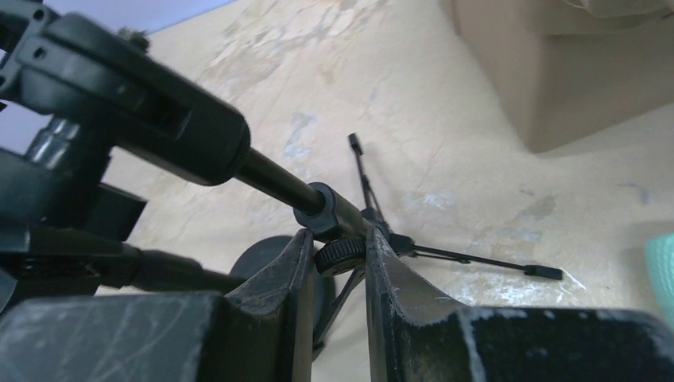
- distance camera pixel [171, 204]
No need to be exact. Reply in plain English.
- Looking through the camera, pixel [171, 204] is about 0.41 m away.
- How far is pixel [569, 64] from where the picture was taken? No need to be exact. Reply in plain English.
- Along the camera's viewing axis, pixel [569, 64] is 0.18 m out.
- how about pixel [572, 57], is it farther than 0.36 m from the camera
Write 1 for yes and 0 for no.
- 0
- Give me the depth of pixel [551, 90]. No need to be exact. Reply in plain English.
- The range from the camera to pixel [551, 90] is 0.19 m.
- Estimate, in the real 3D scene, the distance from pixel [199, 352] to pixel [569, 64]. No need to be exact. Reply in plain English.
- Measured in 3D, the distance from pixel [199, 352] to pixel [569, 64] is 0.21 m.
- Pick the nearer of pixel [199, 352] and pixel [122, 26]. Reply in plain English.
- Checking pixel [199, 352] against pixel [122, 26], the one with less depth is pixel [199, 352].
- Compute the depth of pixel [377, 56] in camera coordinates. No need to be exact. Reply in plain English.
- Pixel [377, 56] sits 0.37 m from the camera.
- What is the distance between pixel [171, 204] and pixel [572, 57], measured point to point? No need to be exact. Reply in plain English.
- distance from pixel [171, 204] to pixel [572, 57] is roughly 0.41 m
